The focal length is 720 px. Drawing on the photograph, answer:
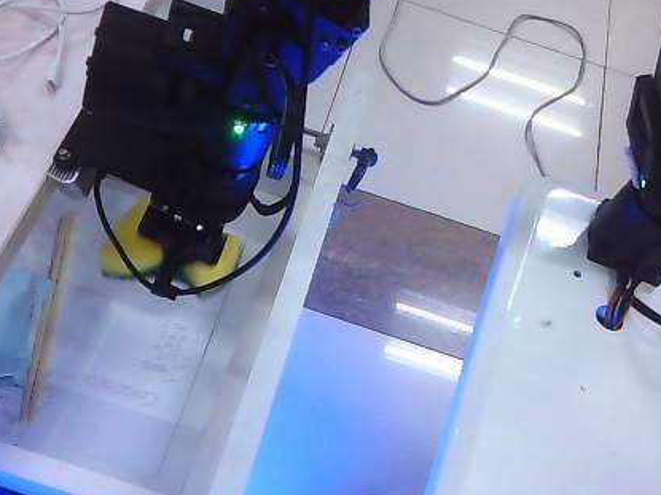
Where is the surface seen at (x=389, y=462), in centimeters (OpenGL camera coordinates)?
(9.9, -36.2, -120.8)

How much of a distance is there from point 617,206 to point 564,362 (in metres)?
0.11

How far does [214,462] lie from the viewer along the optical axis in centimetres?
49.0

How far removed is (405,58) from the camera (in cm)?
177.1

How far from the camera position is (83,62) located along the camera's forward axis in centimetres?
54.1

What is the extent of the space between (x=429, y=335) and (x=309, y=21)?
1074mm

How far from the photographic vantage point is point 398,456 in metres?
1.22

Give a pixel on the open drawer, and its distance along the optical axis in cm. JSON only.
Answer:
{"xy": [258, 362], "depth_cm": 47.7}

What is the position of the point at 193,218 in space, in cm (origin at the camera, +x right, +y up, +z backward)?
(-9.1, 1.9, -47.9)

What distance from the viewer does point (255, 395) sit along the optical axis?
1.525 ft

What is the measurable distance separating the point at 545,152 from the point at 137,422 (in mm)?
1346

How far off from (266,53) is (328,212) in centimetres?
20.5

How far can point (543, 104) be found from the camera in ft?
5.86

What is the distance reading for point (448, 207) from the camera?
5.085ft

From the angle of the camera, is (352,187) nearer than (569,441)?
No

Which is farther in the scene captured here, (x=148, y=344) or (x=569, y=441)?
(x=148, y=344)

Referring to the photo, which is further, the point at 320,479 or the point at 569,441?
the point at 320,479

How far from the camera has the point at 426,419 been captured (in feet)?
4.15
